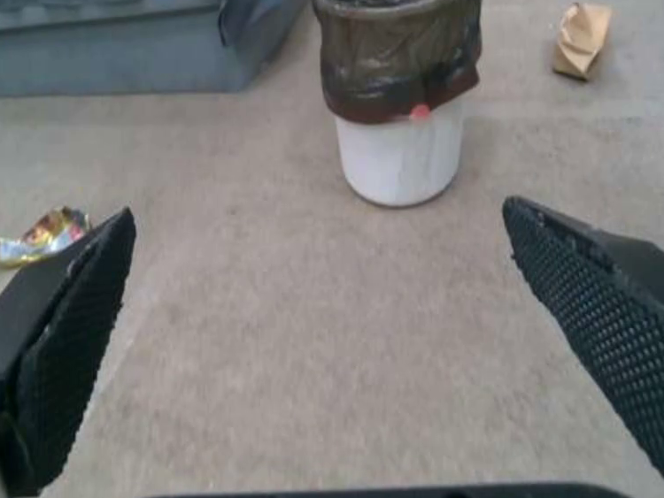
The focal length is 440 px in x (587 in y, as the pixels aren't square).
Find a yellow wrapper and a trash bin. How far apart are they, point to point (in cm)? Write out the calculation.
Yellow wrapper: at (61, 226), depth ~ 78.4 cm
Trash bin: at (397, 4), depth ~ 54.5 cm
Difference across the image ~ 58.7 cm
Depth difference = 78.4 - 54.5 = 23.9 cm
Straight-line distance = sqrt(difference across the image**2 + depth difference**2) = sqrt(58.7**2 + 23.9**2) = 63.4 cm
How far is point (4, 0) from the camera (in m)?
1.228
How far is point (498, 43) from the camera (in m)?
1.006
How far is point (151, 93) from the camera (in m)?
1.216
